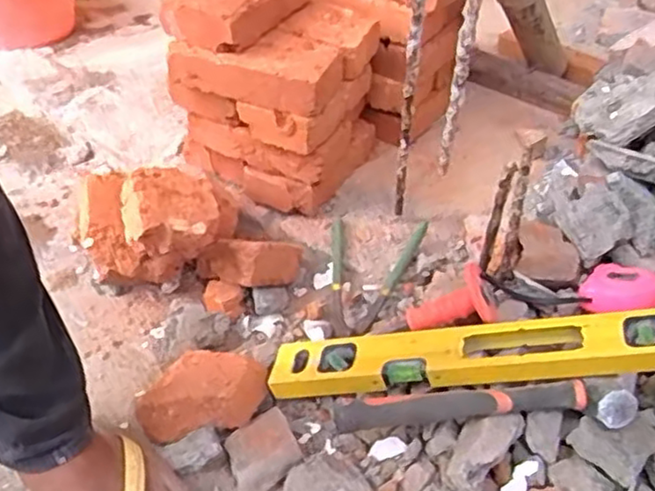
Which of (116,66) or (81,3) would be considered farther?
(81,3)

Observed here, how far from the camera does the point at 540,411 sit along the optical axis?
0.672m

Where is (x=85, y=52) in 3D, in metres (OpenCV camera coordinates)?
(-0.453, -0.366, 1.399)

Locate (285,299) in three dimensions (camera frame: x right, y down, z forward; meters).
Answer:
(-0.053, 0.073, 0.915)

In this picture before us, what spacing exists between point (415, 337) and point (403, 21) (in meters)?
0.513

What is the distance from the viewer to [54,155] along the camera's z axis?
1.248m

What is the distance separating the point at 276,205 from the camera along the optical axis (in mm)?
1003

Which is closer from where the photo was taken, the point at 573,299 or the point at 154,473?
the point at 154,473

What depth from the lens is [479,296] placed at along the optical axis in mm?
746

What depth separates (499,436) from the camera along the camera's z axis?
26.03 inches

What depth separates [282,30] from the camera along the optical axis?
955 millimetres

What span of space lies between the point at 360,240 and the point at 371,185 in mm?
142

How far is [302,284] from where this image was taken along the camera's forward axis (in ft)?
3.085

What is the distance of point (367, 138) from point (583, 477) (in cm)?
63.3

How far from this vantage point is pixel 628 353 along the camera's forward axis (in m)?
0.640

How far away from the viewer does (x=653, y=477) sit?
25.15 inches

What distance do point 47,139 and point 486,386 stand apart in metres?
0.932

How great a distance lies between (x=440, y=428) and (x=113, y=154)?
0.764m

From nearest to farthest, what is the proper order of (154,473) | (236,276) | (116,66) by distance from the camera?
(154,473), (236,276), (116,66)

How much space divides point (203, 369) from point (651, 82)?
2.508ft

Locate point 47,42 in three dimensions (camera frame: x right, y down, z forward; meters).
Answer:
(-0.527, -0.384, 1.409)

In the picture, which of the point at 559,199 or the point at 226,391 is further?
the point at 559,199

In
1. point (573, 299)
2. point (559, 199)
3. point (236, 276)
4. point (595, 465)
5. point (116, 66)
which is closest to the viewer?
point (595, 465)
